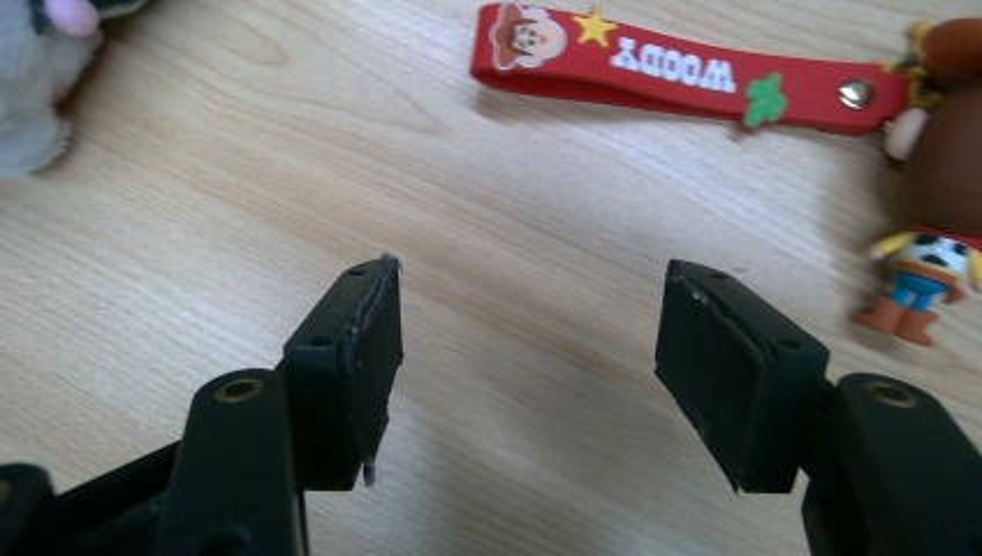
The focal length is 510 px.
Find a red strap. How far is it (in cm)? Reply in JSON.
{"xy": [550, 52], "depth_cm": 12.1}
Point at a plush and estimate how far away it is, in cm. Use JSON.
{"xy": [49, 28], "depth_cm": 11.9}
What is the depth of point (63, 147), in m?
0.134
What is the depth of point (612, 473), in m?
0.124
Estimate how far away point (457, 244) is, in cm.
13.1
